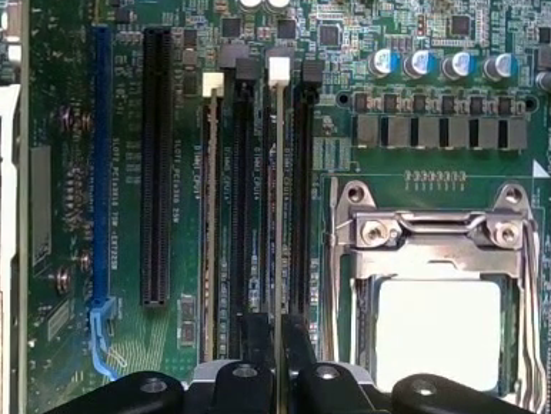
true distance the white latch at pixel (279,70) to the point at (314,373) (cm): 9
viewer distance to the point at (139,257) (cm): 19
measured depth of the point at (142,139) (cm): 18
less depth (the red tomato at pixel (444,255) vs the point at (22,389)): no red tomato in this image
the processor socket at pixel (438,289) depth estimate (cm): 20
